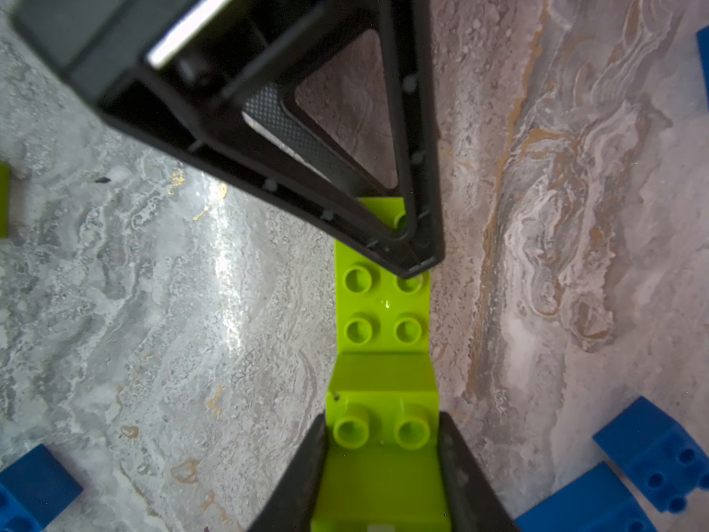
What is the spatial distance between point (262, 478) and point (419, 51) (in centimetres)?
18.7

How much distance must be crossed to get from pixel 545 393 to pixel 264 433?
14.2cm

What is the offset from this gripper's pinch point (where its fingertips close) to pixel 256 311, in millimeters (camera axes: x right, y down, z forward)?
(-54, -29, 50)

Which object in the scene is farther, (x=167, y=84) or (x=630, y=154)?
(x=630, y=154)

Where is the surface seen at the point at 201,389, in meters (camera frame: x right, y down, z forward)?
(-0.075, 0.057, 0.155)

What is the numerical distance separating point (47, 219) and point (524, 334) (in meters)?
0.224

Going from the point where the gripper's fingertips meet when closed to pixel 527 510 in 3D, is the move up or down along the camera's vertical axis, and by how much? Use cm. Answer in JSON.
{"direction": "down", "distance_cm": 7.3}

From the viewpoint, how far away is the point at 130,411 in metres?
0.161

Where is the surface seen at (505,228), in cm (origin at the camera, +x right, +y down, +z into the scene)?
(6.8, -1.6, 12.9)

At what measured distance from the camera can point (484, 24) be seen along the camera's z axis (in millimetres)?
115

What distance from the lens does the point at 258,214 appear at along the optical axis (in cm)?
13.7

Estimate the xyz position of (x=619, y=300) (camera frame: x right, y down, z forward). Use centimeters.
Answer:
(12.4, 1.5, 13.0)

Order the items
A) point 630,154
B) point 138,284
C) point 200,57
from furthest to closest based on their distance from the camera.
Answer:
point 138,284 > point 630,154 > point 200,57

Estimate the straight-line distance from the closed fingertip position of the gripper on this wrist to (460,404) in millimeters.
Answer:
69

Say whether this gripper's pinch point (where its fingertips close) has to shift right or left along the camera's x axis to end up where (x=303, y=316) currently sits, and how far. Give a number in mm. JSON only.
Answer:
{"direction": "left", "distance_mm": 32}

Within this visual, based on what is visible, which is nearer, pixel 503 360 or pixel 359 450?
pixel 359 450

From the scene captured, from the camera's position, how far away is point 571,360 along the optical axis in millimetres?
137

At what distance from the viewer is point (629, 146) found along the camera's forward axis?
0.118 metres

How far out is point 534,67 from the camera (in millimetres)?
116

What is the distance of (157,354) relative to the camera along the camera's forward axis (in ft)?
0.504

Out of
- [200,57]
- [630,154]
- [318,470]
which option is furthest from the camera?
[630,154]

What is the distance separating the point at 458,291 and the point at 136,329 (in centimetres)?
15.4

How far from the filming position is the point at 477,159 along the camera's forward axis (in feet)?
0.408

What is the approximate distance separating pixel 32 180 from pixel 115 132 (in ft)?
0.144

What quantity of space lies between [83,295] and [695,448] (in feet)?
0.919

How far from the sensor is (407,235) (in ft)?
0.265

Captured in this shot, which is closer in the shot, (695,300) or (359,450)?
(359,450)
